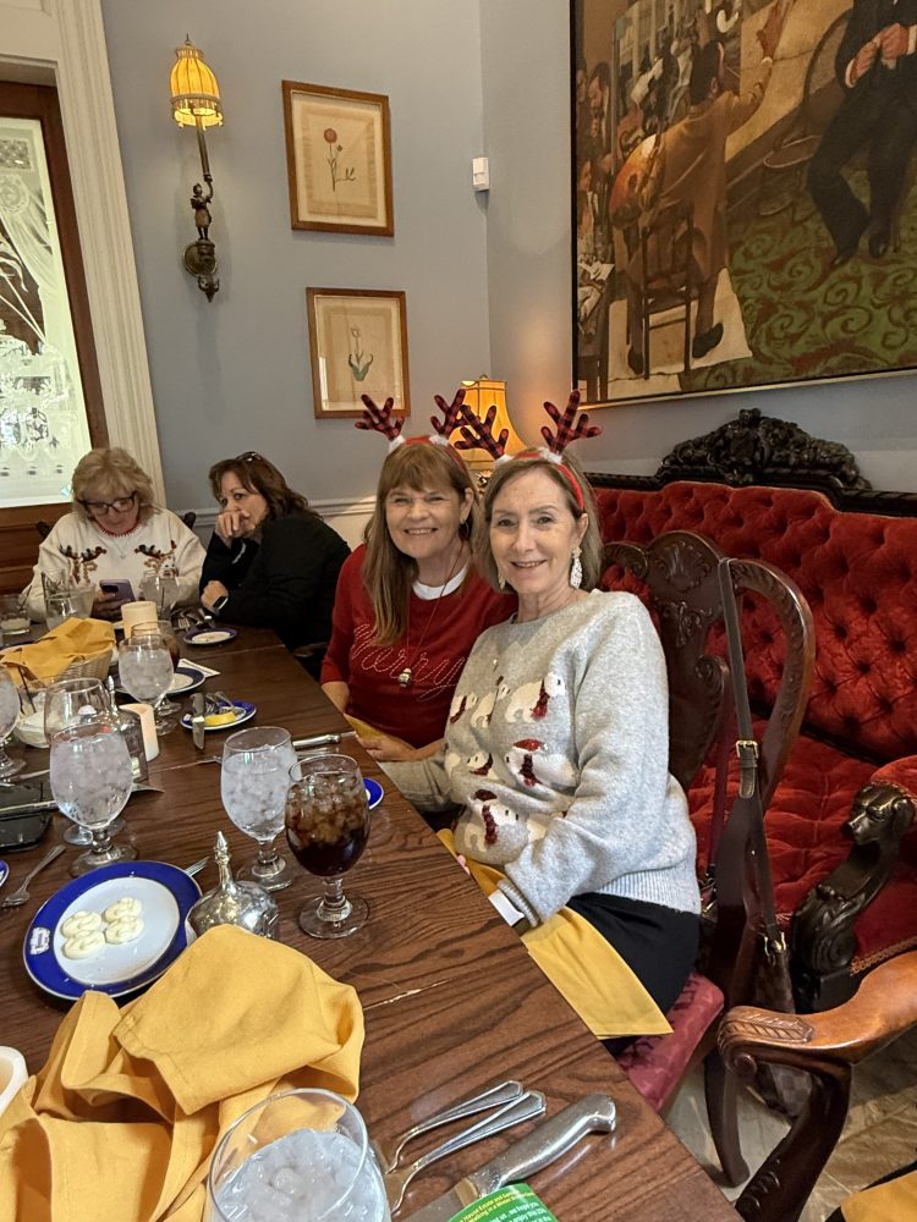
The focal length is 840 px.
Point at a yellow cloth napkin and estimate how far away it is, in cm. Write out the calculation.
Pixel: (583, 967)
Opposite edges: (439, 832), (669, 1033)
Size in pixels = sqrt((669 - 439)^2 + (1033 - 832)^2) = 305 px
Real size ≈ 32.0 cm
Distance from the camera = focal length * real size / size in pixels = 840 * 32.0 / 305 = 88.1 cm
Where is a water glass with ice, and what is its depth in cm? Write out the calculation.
Pixel: (259, 796)
Opposite edges: (253, 730), (268, 890)
Size in pixels = sqrt((268 - 253)^2 + (890 - 730)^2) = 161 px
Real size ≈ 15.4 cm
Distance from the camera = focal length * real size / size in pixels = 840 * 15.4 / 161 = 80.3 cm
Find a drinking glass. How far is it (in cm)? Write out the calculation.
Pixel: (329, 838)
Opposite edges: (324, 755), (334, 936)
Size in pixels = sqrt((334 - 324)^2 + (936 - 755)^2) = 181 px
Real size ≈ 16.0 cm
Distance from the camera = focal length * real size / size in pixels = 840 * 16.0 / 181 = 74.3 cm
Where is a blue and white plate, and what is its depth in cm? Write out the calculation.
Pixel: (111, 959)
Opposite edges: (29, 975), (197, 885)
Size in pixels = sqrt((197 - 29)^2 + (975 - 885)^2) = 191 px
Real size ≈ 16.0 cm
Distance from the camera = focal length * real size / size in pixels = 840 * 16.0 / 191 = 70.4 cm
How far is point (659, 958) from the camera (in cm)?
92.1
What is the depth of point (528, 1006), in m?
0.628
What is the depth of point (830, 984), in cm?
109.2
